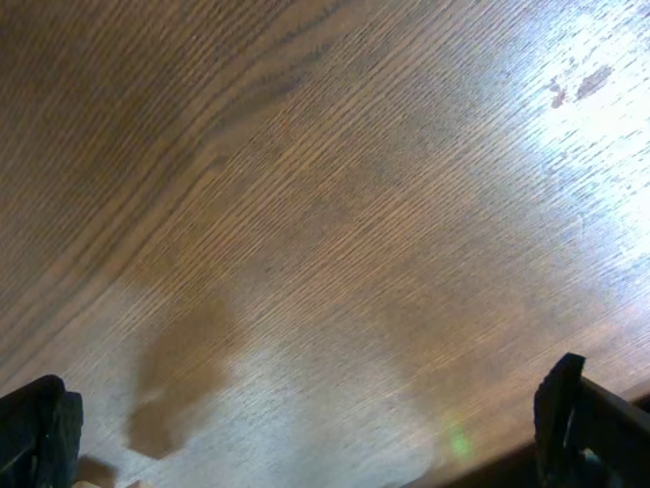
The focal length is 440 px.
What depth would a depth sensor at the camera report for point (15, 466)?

0.071 m.

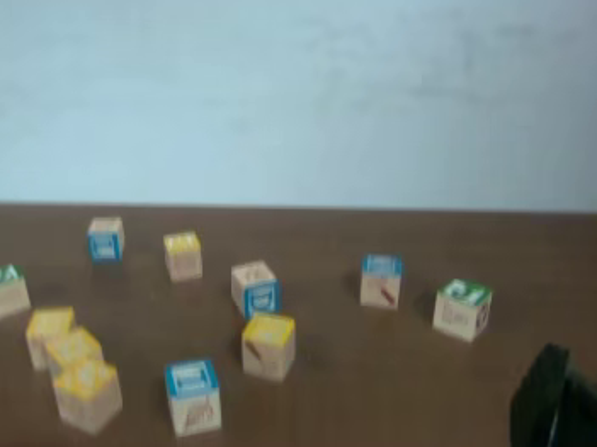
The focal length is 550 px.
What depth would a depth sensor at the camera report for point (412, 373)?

0.411 m.

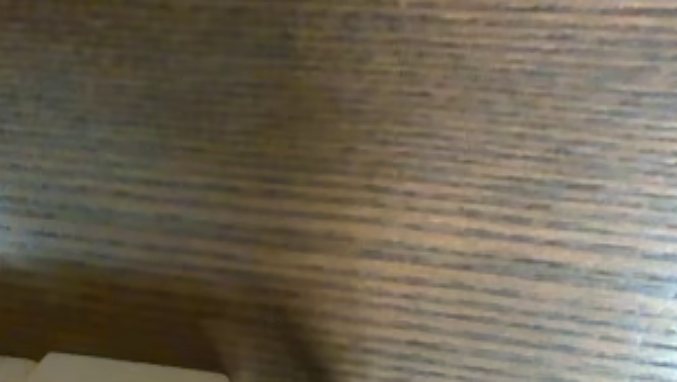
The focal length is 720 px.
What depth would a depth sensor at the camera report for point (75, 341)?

0.103 m.

